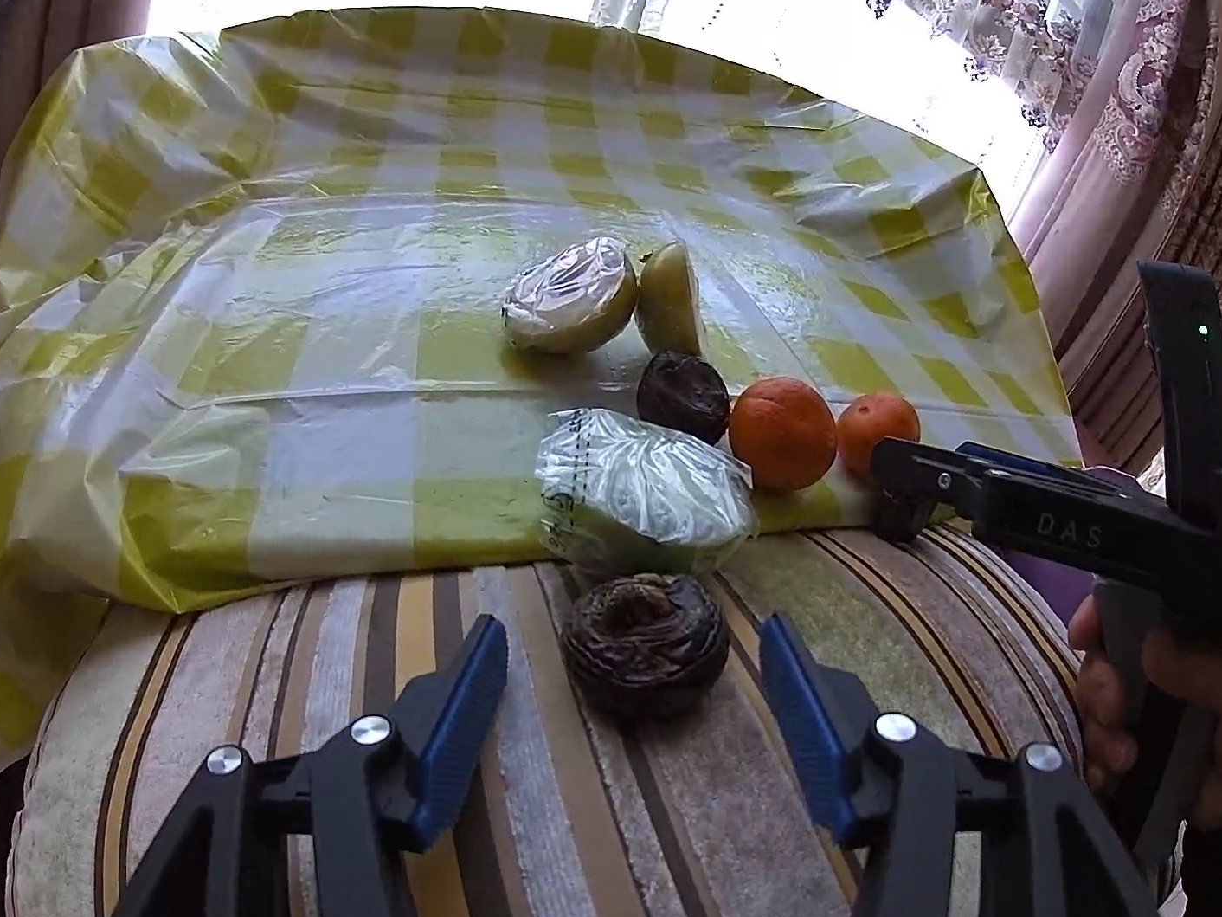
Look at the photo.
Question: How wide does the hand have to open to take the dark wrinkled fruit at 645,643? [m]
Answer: 0.037 m

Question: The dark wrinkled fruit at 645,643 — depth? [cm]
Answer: 11.2 cm

